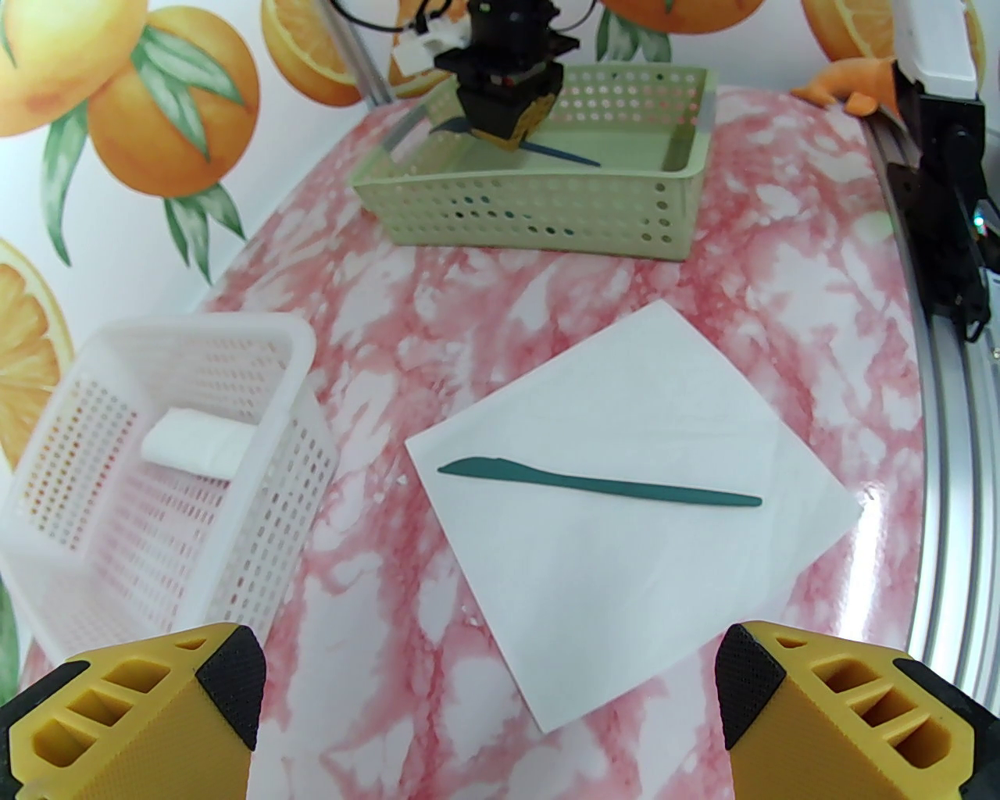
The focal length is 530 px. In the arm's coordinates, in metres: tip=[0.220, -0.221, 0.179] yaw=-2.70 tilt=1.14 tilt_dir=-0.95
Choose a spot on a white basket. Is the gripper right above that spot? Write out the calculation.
White basket: pixel (156, 500)
Going straight down, the gripper lands at: (586, 693)
Gap right in the image ≈ -0.346 m
Gap up in the image ≈ 0.149 m
Image right, in the arm's axes = (cos(yaw), sin(yaw)) = (cos(-2.70), sin(-2.70)) = (-0.904, -0.427)
Image up, in the arm's axes = (-sin(yaw), cos(yaw)) = (0.427, -0.904)
Move = gap right * image right + gap up * image up = -0.346 * (-0.904, -0.427) + 0.149 * (0.427, -0.904) = (0.376, 0.013) m
Target = tip + move = (0.220, -0.221) + (0.376, 0.013) = (0.596, -0.208) m
Distance to move = sqrt(0.376^2 + 0.013^2) = 0.376 m
Lined up (within 0.02 m)? 0.376 >= 0.02, so no
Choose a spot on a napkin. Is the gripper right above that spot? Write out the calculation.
Napkin: pixel (625, 594)
Going straight down, the gripper lands at: (586, 693)
Gap right in the image ≈ 0.024 m
Gap up in the image ≈ 0.050 m
Image right, in the arm's axes = (cos(yaw), sin(yaw)) = (cos(-2.70), sin(-2.70)) = (-0.904, -0.427)
Image up, in the arm's axes = (-sin(yaw), cos(yaw)) = (0.427, -0.904)
Move = gap right * image right + gap up * image up = 0.024 * (-0.904, -0.427) + 0.050 * (0.427, -0.904) = (0.000, -0.055) m
Target = tip + move = (0.220, -0.221) + (0.000, -0.055) = (0.220, -0.276) m
Distance to move = sqrt(0.000^2 + (-0.055)^2) = 0.055 m
Lined up (within 0.02 m)? 0.055 >= 0.02, so no
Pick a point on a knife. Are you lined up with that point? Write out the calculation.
Knife: pixel (601, 486)
Going straight down, the gripper lands at: (586, 693)
Gap right in the image ≈ 0.019 m
Gap up in the image ≈ 0.113 m
Image right, in the arm's axes = (cos(yaw), sin(yaw)) = (cos(-2.70), sin(-2.70)) = (-0.904, -0.427)
Image up, in the arm's axes = (-sin(yaw), cos(yaw)) = (0.427, -0.904)
Move = gap right * image right + gap up * image up = 0.019 * (-0.904, -0.427) + 0.113 * (0.427, -0.904) = (0.031, -0.110) m
Target = tip + move = (0.220, -0.221) + (0.031, -0.110) = (0.251, -0.331) m
Distance to move = sqrt(0.031^2 + (-0.110)^2) = 0.114 m
Lined up (within 0.02 m)? 0.114 >= 0.02, so no
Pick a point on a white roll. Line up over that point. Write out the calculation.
White roll: pixel (195, 445)
Going straight down, the gripper lands at: (586, 693)
Gap right in the image ≈ -0.277 m
Gap up in the image ≈ 0.180 m
Image right, in the arm's axes = (cos(yaw), sin(yaw)) = (cos(-2.70), sin(-2.70)) = (-0.904, -0.427)
Image up, in the arm's axes = (-sin(yaw), cos(yaw)) = (0.427, -0.904)
Move = gap right * image right + gap up * image up = -0.277 * (-0.904, -0.427) + 0.180 * (0.427, -0.904) = (0.327, -0.044) m
Target = tip + move = (0.220, -0.221) + (0.327, -0.044) = (0.547, -0.265) m
Distance to move = sqrt(0.327^2 + (-0.044)^2) = 0.330 m
Already lined up (within 0.02 m)? 0.330 >= 0.02, so no
